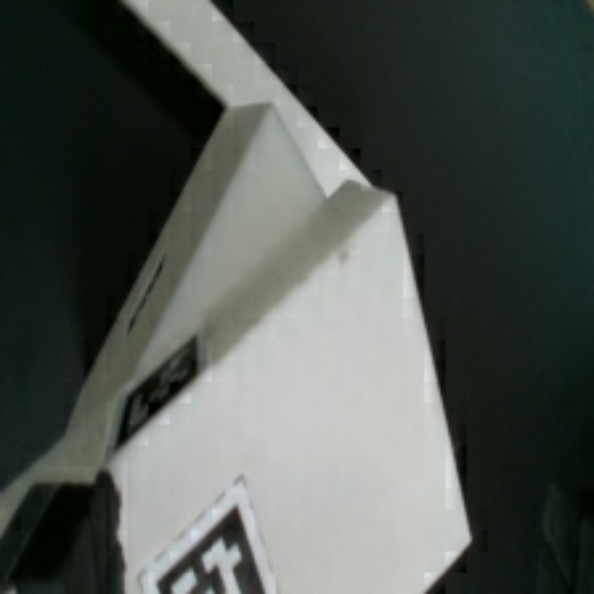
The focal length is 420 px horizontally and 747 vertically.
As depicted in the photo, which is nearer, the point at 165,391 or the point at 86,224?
the point at 165,391

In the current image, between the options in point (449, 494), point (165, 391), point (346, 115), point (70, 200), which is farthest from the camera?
point (346, 115)

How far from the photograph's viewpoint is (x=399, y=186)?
10.97 inches

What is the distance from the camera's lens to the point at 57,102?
0.22m

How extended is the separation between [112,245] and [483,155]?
0.795 feet

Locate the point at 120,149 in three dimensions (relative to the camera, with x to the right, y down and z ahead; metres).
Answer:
(-0.099, -0.044, 0.231)

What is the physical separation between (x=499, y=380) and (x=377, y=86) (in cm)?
16.0

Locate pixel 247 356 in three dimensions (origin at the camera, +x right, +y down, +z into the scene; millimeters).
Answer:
(-11, 8, 89)

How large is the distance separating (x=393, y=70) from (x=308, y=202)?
0.563 ft

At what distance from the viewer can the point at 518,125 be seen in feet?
0.97

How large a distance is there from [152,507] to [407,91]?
0.759 feet

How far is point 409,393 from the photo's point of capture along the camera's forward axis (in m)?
0.10

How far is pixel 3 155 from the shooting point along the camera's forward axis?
0.22 m

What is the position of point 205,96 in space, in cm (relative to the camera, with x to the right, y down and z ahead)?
(-5.5, -6.3, 24.0)

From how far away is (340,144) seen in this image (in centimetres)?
26.5

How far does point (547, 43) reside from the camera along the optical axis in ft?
0.97

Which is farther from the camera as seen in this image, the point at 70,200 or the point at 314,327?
the point at 70,200

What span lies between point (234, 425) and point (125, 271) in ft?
0.57

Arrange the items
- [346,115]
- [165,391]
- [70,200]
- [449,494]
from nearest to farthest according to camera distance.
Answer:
[165,391] < [449,494] < [70,200] < [346,115]

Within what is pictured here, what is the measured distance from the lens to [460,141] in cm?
28.6

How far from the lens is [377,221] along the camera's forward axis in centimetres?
9.1

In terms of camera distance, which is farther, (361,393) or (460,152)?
(460,152)

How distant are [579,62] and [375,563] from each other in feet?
0.99
